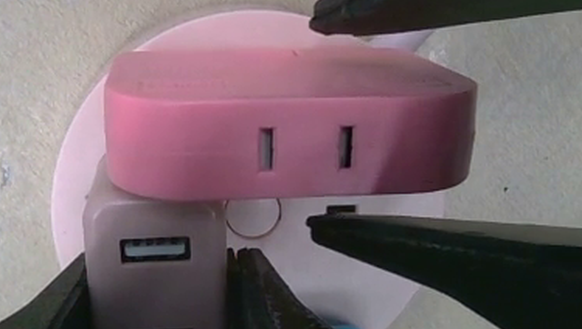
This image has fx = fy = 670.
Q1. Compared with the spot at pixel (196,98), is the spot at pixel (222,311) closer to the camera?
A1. No

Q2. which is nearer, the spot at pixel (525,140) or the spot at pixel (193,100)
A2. The spot at pixel (193,100)

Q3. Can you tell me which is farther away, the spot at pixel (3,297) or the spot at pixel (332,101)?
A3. The spot at pixel (3,297)

